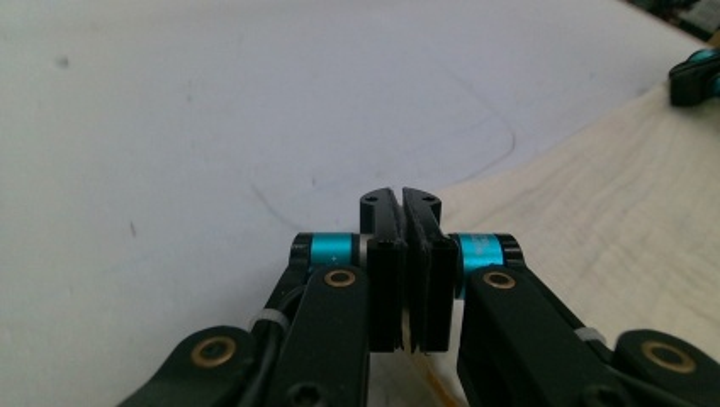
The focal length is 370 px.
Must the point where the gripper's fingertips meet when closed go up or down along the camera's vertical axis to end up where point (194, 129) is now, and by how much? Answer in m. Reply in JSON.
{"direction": "up", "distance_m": 0.039}

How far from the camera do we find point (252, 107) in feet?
0.57

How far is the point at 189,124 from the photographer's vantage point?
15.8 centimetres

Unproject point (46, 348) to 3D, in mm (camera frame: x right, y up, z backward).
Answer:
(-83, -38, -97)

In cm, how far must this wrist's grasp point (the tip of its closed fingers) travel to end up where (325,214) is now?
3.8

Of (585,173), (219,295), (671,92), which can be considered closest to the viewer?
(219,295)

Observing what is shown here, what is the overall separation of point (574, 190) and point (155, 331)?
7.44 inches

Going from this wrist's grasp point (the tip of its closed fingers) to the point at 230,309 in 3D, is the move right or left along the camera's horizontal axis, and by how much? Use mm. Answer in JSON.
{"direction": "left", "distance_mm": 50}

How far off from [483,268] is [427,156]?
0.357 feet

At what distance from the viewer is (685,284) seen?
15.9 centimetres

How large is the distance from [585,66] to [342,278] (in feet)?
0.98

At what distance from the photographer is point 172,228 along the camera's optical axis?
0.13 metres

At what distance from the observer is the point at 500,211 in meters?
0.16

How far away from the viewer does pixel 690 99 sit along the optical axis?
0.861 feet

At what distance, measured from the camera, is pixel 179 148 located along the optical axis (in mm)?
149

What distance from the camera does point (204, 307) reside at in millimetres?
112

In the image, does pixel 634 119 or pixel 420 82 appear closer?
pixel 420 82

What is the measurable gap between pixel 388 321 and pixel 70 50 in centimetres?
19.8

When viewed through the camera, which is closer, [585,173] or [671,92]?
[585,173]

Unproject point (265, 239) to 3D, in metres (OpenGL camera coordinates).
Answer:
(-0.034, -0.013, -0.131)

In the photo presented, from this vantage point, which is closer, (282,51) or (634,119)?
(282,51)

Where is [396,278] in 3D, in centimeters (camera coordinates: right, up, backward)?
(0.8, -1.6, -7.9)

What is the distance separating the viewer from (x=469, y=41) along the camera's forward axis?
268mm

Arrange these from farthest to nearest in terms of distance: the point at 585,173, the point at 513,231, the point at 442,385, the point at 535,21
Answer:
the point at 535,21 → the point at 585,173 → the point at 513,231 → the point at 442,385

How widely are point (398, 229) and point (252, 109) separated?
0.12m

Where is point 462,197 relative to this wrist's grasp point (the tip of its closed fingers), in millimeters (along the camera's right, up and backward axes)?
(36, 10, -51)

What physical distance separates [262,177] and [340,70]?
0.09 metres
